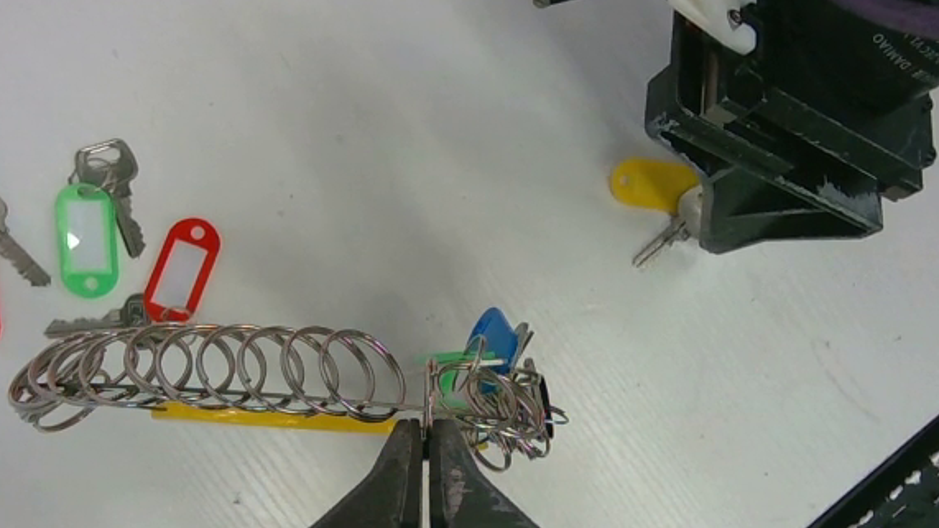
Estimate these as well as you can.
Prompt: Would turning the camera right reduce the error in centring the green tag @ 87,244?
Response: no

Prompt: If this photo were rotated 180 degrees, which side would the green tag @ 87,244 be on, right or left?
Response: right

